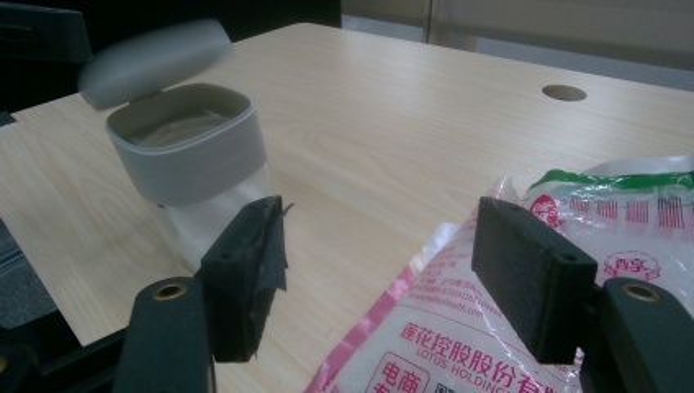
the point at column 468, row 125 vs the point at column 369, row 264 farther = The point at column 468, row 125
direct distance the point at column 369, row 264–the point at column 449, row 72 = 14.4 in
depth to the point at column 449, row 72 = 19.8 in
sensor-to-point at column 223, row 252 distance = 2.7 in
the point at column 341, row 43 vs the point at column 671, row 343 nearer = The point at column 671, row 343
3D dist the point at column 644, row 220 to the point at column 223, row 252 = 8.1 in
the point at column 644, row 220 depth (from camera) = 7.0 in
